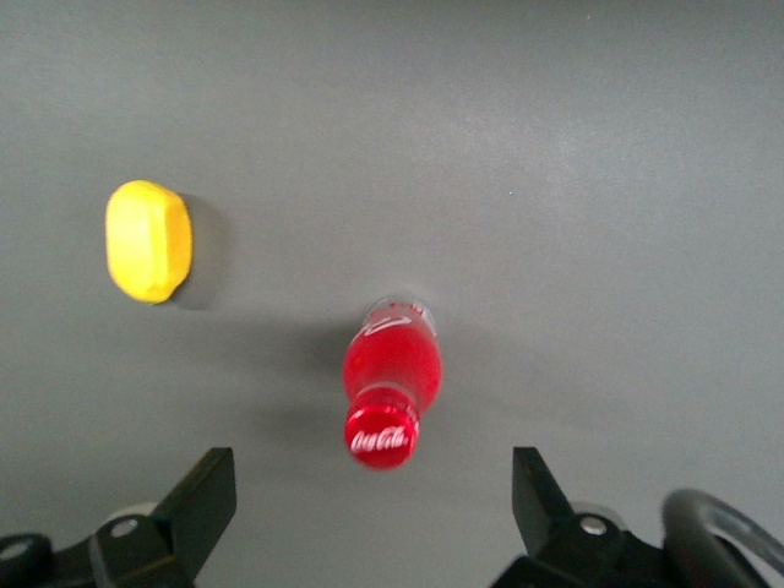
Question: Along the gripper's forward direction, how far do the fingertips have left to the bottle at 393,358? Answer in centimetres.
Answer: 5 centimetres

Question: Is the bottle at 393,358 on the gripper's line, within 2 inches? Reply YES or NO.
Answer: YES

